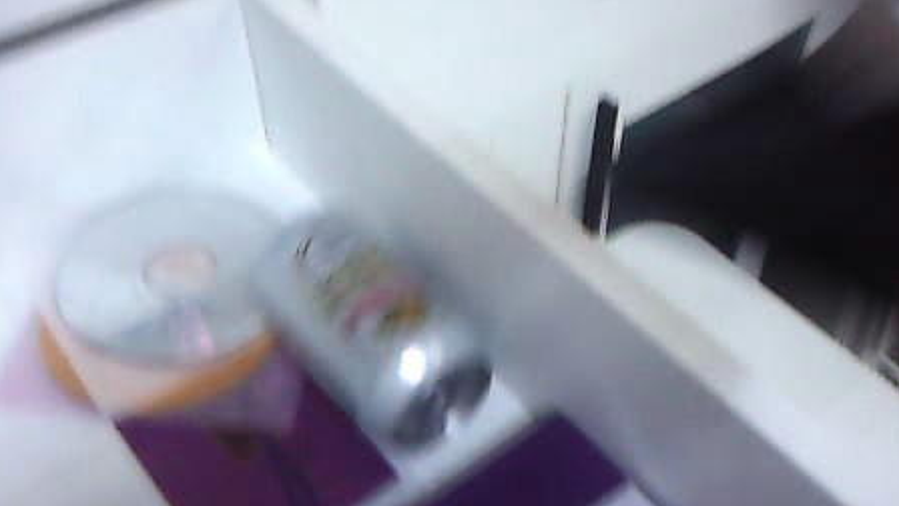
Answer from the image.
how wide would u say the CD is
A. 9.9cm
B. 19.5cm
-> A. 9.9cm
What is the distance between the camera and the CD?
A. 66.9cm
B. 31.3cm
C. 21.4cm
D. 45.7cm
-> D. 45.7cm
